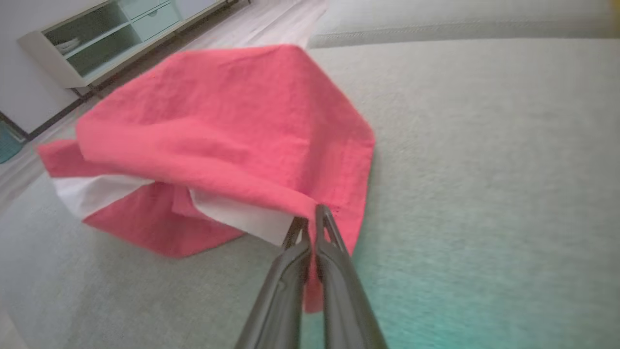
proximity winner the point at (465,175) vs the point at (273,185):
The point at (273,185)
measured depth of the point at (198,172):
0.109 meters
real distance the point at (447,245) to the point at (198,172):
0.128 meters
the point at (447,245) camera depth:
0.122 meters
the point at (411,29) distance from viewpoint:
0.427 meters
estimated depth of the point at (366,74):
0.246 meters
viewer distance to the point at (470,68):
0.210 meters
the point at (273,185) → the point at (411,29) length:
0.482 meters
